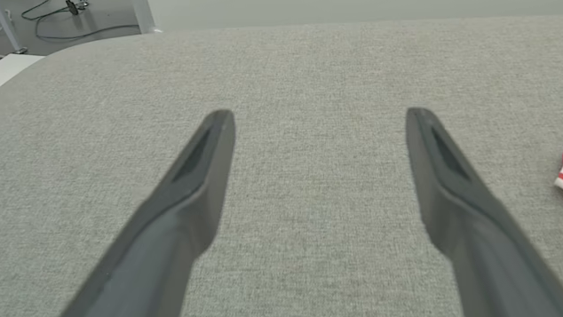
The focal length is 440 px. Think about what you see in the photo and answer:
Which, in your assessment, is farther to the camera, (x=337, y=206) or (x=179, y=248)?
(x=337, y=206)

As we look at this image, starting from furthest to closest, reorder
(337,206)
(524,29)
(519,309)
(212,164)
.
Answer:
1. (524,29)
2. (337,206)
3. (212,164)
4. (519,309)

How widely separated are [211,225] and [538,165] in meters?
0.233

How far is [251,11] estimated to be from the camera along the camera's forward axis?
69.3 cm

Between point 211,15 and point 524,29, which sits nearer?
point 524,29

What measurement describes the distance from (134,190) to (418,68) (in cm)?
23.1

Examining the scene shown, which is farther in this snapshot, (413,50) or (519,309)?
(413,50)

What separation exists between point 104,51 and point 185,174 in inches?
16.64

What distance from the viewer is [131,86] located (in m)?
0.379

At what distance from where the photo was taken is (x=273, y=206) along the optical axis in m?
0.255

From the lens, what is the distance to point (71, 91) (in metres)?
0.391

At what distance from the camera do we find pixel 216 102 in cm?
33.8

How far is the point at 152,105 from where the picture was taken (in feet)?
1.142

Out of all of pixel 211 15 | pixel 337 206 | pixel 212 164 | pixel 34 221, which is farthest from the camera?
pixel 211 15

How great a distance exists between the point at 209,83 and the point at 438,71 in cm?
18.8

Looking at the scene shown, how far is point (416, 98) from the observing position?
0.310 m

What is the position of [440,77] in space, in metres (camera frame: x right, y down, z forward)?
(0.125, -0.063, 0.327)

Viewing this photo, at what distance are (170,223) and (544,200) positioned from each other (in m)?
0.226

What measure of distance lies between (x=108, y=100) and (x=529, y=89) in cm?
33.2

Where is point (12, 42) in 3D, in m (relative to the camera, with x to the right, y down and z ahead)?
(-0.812, -0.352, 1.300)

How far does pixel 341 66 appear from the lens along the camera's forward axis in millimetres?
359

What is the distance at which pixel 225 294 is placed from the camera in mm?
223

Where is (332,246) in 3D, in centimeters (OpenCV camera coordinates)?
(2.7, 4.5, 23.3)
